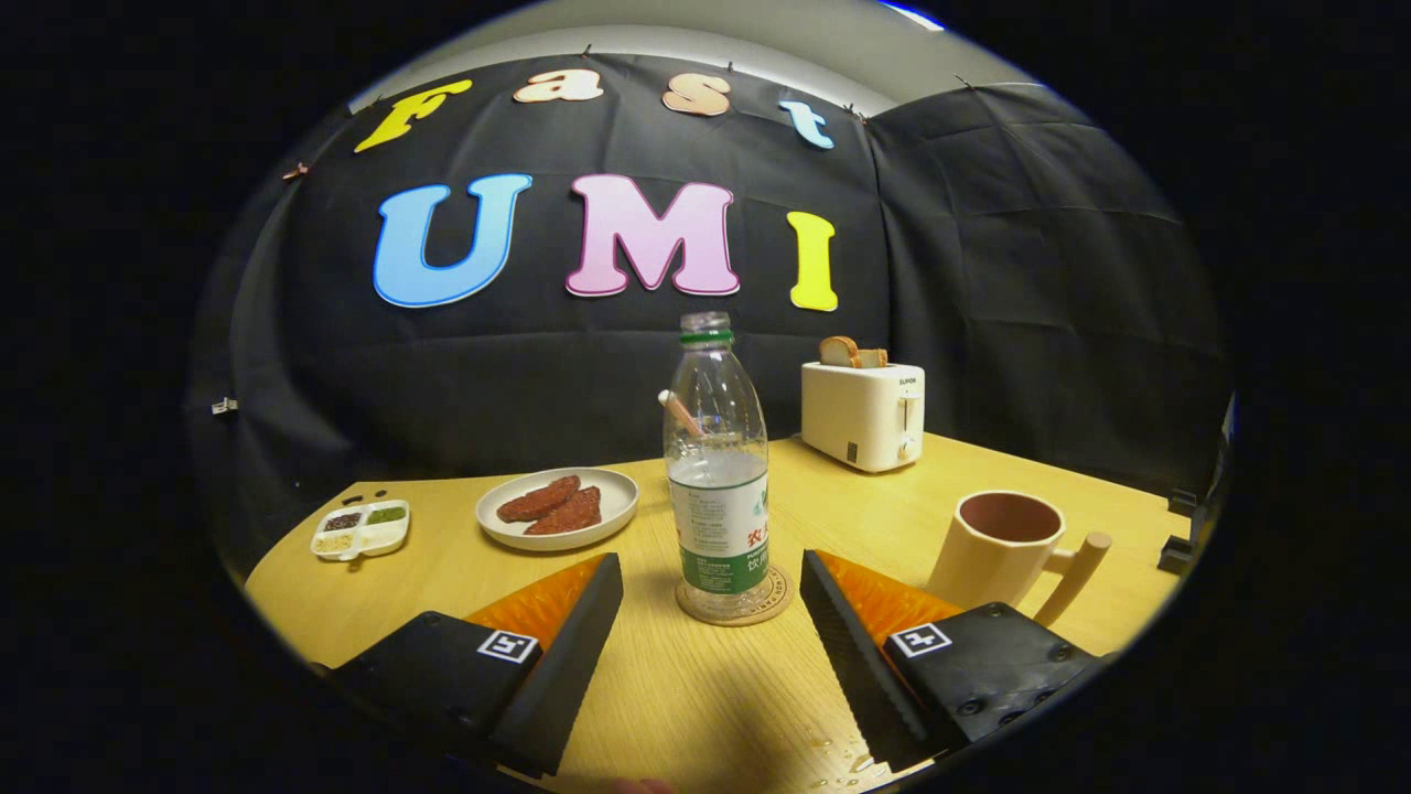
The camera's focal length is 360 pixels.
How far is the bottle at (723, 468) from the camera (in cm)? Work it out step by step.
Actual size ≈ 5.8 cm
Edges: (667, 476), (767, 462)
Size in the image = √((767 - 667)² + (476 - 462)²) = 101 px
Distance from the camera = focal length · actual size / size in the image = 360 · 5.8 / 101 = 20.7 cm
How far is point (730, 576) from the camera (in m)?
0.210
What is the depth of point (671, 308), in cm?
62.7
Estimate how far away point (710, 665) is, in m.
0.170
